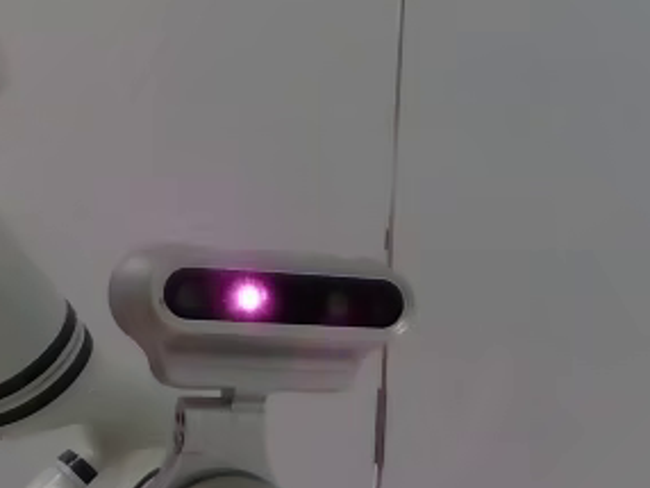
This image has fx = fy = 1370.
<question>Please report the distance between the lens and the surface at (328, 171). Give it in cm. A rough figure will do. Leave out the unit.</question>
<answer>74</answer>
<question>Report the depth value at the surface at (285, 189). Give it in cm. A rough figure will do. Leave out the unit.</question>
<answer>74</answer>
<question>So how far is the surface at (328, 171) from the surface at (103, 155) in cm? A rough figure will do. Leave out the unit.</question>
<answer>12</answer>
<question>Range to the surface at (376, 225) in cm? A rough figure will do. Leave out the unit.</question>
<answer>74</answer>
